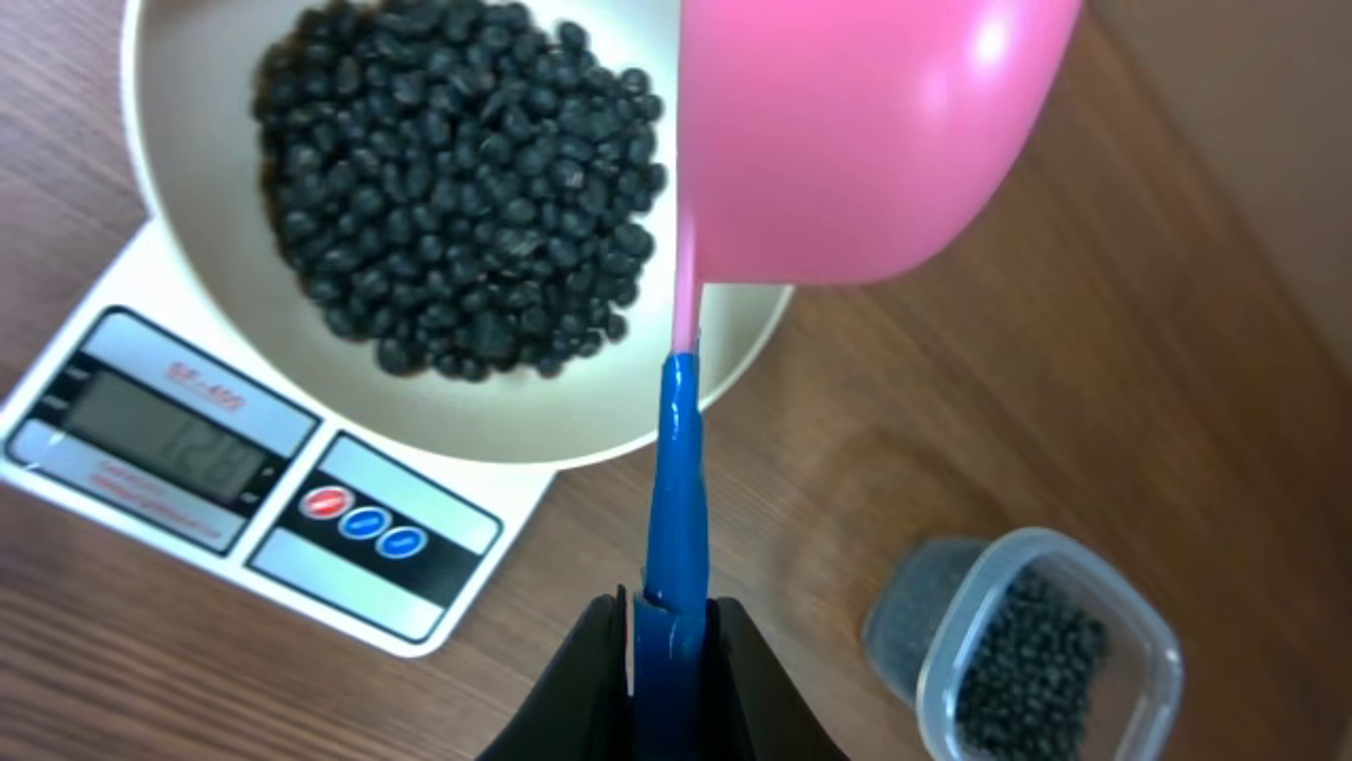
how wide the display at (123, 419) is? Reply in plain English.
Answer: 0.8 inches or so.
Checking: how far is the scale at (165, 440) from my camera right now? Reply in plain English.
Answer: It's about 8.4 inches away.
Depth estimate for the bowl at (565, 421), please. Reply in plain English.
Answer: Roughly 8.1 inches from the viewpoint.
